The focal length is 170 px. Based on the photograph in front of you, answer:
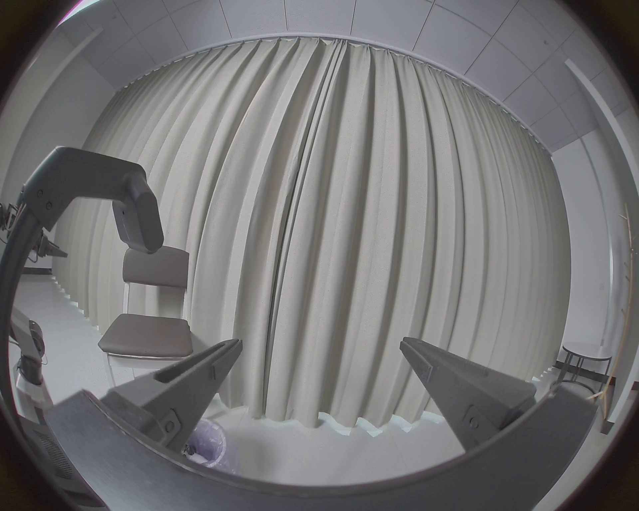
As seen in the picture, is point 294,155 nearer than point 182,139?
Yes

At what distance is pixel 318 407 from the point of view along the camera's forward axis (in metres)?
0.654

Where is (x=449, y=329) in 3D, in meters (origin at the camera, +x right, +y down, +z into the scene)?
(0.658, 0.368, 0.690)

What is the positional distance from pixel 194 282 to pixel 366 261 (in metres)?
0.804

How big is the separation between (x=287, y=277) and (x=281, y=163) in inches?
21.03

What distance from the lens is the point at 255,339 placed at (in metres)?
0.666

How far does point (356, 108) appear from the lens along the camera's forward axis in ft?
2.584

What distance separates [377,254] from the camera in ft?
2.368

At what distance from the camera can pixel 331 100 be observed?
760 millimetres

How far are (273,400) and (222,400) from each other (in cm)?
32.1

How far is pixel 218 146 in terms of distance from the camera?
0.779 meters

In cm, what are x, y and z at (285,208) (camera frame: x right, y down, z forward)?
(-14.0, -20.2, 70.3)

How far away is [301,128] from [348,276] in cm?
77.1

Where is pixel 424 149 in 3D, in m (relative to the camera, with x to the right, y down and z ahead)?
(0.566, -0.568, 0.733)

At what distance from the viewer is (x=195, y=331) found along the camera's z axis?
2.268 feet

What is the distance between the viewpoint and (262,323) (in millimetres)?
662

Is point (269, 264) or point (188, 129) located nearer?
point (269, 264)

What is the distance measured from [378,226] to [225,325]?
0.847 metres

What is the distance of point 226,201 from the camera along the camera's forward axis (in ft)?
2.478

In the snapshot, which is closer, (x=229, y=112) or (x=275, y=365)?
(x=275, y=365)

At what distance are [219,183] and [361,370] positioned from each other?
111.1 cm
